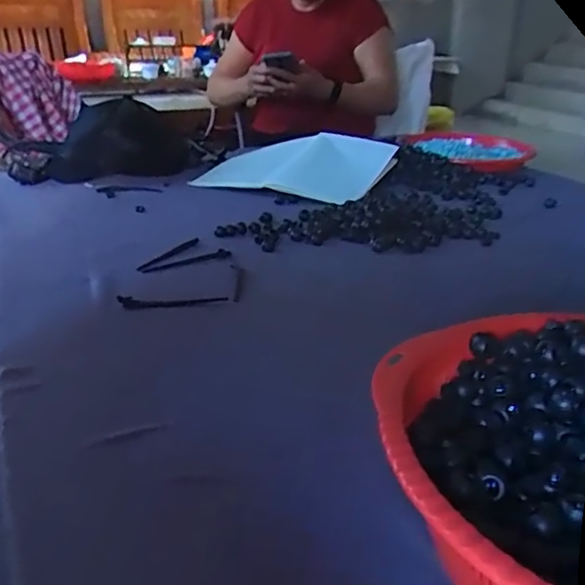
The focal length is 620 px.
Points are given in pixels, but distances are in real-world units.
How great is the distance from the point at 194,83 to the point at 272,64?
46.49 inches

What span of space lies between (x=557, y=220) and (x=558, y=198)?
117 mm

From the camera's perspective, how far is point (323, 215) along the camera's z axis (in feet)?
2.699

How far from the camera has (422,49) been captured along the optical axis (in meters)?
1.697

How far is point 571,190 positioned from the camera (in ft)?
2.944

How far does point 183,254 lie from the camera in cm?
69.9

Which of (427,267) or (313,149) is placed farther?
(313,149)

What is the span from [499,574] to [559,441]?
125 mm

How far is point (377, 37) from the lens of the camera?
4.843 ft

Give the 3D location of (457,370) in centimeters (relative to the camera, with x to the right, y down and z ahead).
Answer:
(9.3, 4.4, 34.7)

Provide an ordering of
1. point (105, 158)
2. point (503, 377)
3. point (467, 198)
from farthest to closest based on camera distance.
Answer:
1. point (105, 158)
2. point (467, 198)
3. point (503, 377)

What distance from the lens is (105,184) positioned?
980mm

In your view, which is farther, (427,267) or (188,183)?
(188,183)

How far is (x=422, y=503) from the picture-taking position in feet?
0.753

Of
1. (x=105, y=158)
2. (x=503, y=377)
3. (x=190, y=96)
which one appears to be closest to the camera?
(x=503, y=377)

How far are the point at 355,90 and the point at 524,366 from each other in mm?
1277

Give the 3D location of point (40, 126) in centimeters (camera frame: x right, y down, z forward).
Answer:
(-67.8, -44.7, 166.1)

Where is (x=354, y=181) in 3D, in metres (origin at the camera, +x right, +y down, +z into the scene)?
(0.101, -0.182, 1.009)

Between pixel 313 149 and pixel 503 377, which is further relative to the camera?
pixel 313 149

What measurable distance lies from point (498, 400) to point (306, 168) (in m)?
0.769

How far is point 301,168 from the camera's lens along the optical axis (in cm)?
104.1

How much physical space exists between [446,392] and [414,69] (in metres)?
1.638

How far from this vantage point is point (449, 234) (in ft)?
2.439
